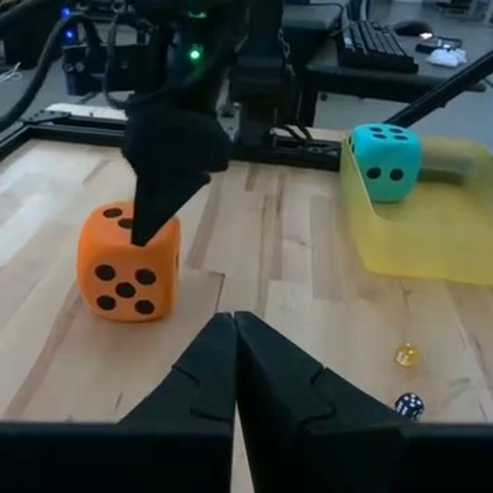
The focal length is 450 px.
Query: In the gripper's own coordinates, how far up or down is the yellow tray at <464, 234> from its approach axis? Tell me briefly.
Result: The gripper should go 7.2 centimetres down.
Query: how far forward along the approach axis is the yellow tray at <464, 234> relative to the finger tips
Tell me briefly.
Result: The yellow tray at <464, 234>: 30.0 centimetres.
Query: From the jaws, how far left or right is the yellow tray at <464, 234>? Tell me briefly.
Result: Probably 24.4 centimetres right.
